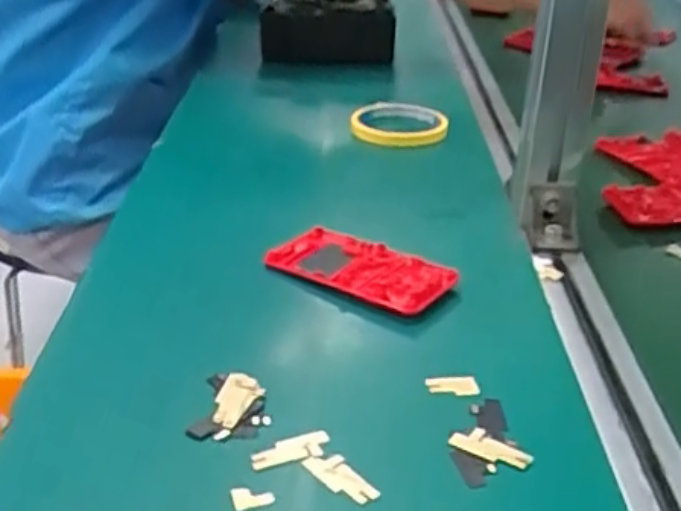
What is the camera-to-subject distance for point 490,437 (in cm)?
43.0

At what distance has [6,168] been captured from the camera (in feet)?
3.532

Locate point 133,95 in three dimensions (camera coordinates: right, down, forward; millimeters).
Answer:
(-249, -192, 1051)

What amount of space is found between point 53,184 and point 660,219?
0.711 m

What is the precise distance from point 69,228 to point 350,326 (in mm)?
624

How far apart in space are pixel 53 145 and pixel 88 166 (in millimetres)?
49

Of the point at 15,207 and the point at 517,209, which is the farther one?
the point at 15,207

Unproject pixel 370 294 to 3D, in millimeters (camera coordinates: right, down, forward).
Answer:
(19, 24, 541)

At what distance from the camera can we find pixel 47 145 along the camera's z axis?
104.9 cm

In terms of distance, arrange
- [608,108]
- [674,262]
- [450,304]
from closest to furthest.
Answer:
[450,304] < [674,262] < [608,108]

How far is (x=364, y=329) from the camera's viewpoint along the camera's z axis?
53.8cm

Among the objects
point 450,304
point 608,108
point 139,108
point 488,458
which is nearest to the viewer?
point 488,458

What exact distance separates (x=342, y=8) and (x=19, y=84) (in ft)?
1.310

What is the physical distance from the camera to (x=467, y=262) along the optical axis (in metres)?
0.653

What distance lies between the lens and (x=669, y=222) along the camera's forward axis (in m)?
0.654

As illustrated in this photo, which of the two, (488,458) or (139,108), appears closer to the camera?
(488,458)

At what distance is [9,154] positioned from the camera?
3.520ft

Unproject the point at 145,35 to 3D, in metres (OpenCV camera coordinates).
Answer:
(-0.234, -0.263, 1.049)

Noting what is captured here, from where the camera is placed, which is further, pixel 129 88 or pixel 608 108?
pixel 129 88

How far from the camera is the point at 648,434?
0.430 m

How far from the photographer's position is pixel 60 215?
1.055 meters

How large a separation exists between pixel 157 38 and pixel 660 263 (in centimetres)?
66.5

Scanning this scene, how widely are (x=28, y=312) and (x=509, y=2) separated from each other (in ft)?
3.052
